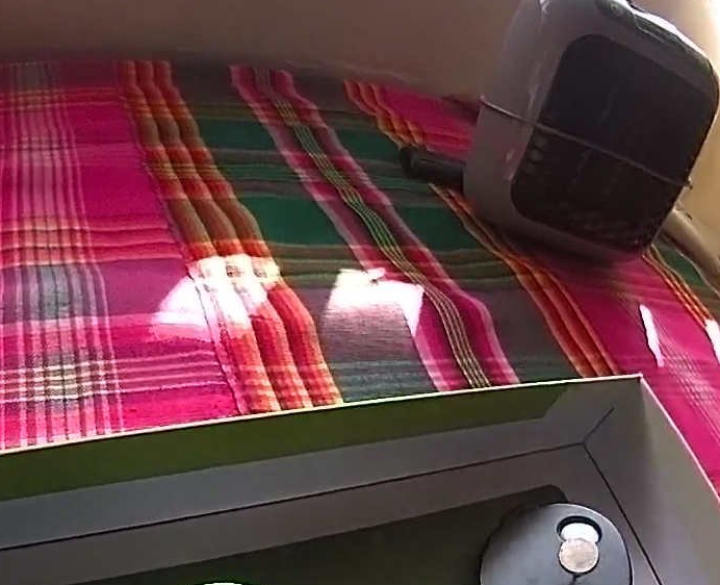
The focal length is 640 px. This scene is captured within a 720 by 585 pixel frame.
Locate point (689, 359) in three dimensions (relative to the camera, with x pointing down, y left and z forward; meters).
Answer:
(0.023, -0.173, 0.304)

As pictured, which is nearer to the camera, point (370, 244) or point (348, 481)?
point (348, 481)

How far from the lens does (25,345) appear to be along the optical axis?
16.4 centimetres

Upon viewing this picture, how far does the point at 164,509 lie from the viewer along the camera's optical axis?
0.417ft

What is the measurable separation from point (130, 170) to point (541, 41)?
0.187m

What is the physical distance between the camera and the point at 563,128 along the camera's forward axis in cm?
27.9

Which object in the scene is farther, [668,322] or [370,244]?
[668,322]

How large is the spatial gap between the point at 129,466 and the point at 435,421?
74mm

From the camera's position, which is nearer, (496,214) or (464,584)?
(464,584)

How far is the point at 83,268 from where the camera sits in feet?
0.655

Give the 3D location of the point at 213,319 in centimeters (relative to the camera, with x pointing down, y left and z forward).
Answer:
(0.8, 4.5, 19.8)

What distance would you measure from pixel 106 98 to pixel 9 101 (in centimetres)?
5.0

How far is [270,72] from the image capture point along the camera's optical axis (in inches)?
15.71

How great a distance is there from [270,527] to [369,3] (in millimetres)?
368

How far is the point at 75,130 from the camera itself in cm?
27.6

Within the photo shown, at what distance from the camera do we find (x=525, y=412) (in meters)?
0.173

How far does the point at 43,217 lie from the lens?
0.706ft
